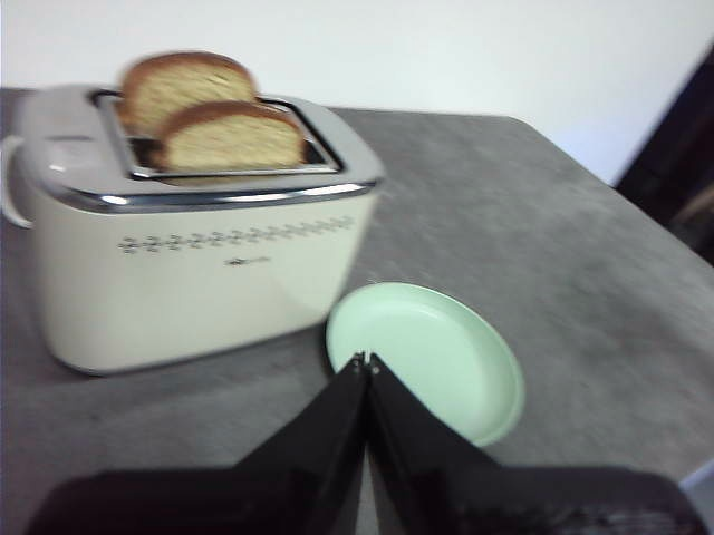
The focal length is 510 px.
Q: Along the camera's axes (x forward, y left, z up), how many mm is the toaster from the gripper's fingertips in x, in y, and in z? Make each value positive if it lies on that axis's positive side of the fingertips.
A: (209, 136, 28)
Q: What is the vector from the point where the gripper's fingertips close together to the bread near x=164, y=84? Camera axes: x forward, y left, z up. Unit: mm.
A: (236, 145, 160)
